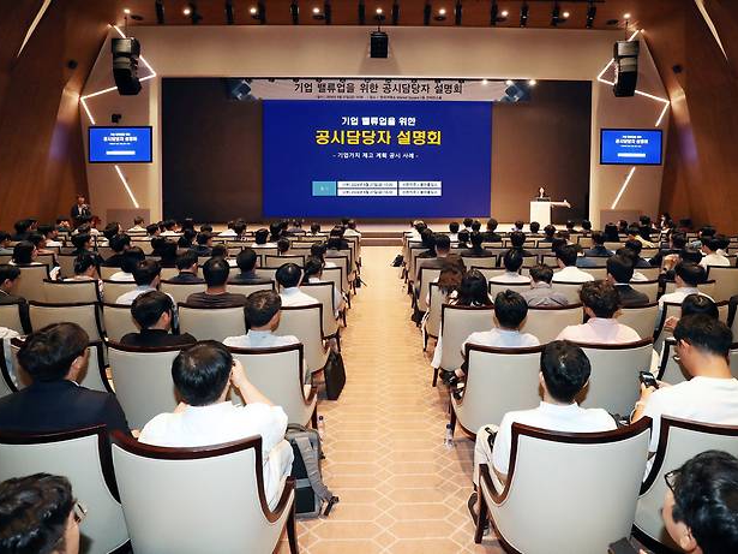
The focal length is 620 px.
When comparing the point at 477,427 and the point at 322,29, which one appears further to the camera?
the point at 322,29

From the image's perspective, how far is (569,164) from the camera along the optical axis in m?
16.9

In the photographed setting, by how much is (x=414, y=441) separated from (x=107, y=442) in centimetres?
220

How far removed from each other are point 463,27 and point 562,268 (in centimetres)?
933

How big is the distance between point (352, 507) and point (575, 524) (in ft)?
4.34

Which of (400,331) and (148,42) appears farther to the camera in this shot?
(148,42)

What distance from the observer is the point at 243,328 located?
3.99m

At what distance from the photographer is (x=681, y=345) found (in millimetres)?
2409

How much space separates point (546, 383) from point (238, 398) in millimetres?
1636

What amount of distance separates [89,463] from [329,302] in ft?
10.7

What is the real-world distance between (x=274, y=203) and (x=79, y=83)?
521cm

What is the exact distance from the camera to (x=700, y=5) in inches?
449

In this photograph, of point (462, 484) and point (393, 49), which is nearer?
point (462, 484)

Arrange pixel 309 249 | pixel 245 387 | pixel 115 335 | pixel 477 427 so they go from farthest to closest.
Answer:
1. pixel 309 249
2. pixel 115 335
3. pixel 477 427
4. pixel 245 387

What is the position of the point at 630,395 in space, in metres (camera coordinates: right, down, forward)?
(1.33, 0.61, 3.17)

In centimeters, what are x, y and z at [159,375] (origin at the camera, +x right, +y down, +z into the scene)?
(-101, 47, 301)

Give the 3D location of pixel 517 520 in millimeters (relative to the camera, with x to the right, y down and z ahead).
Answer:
(509, 833, 2131)

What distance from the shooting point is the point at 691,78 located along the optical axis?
1277 centimetres

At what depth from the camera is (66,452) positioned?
194cm

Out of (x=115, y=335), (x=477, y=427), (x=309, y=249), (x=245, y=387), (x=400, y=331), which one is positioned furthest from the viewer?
(x=309, y=249)

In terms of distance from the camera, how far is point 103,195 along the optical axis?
1464cm

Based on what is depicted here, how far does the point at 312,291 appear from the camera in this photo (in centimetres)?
509

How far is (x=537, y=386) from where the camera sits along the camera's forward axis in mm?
3136
